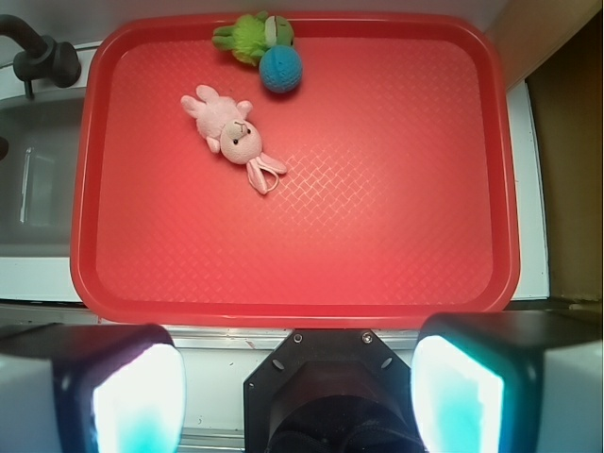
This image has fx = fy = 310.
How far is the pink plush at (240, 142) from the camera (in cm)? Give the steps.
True size ≈ 12.8 cm
Edges: (203, 85), (272, 190)
Apparent size = √((272 - 203)² + (190 - 85)²) = 126 px
Distance = focal length × true size / apparent size = 310 × 12.8 / 126 = 31.5 cm
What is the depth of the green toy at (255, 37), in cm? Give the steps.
True size ≈ 6.9 cm
Edges: (229, 50), (288, 22)
Apparent size = √((288 - 229)² + (50 - 22)²) = 65 px
Distance = focal length × true size / apparent size = 310 × 6.9 / 65 = 32.9 cm
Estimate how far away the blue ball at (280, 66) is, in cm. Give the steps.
True size ≈ 4.6 cm
Edges: (280, 45), (280, 92)
Apparent size = 92 - 45 = 47 px
Distance = focal length × true size / apparent size = 310 × 4.6 / 47 = 30.3 cm
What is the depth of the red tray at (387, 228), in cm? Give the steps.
True size ≈ 44.8 cm
Edges: (78, 168), (511, 172)
Apparent size = √((511 - 78)² + (172 - 168)²) = 433 px
Distance = focal length × true size / apparent size = 310 × 44.8 / 433 = 32.1 cm
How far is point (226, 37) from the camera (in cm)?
31.4
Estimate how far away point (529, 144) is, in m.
0.336
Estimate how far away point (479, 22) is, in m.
0.321
